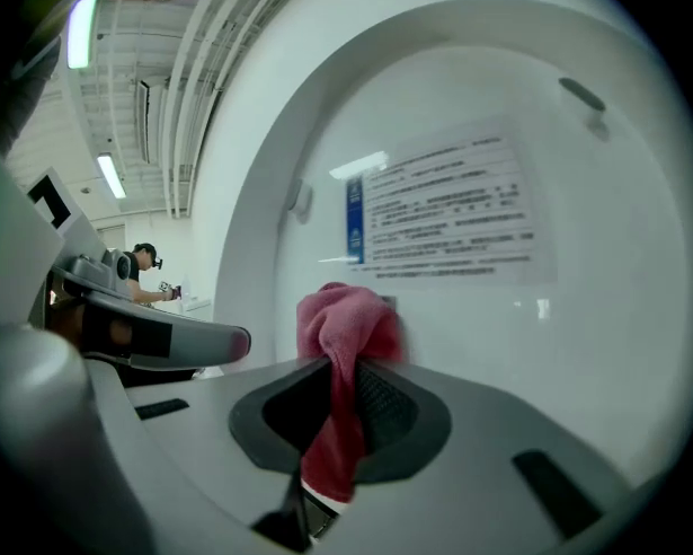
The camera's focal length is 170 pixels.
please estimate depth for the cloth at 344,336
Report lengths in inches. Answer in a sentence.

The cloth at 344,336 has a depth from the camera of 4.0 inches.

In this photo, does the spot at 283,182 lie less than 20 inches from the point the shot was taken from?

Yes

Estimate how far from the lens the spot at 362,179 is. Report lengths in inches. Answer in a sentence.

The picture puts the spot at 362,179 at a depth of 5.3 inches.

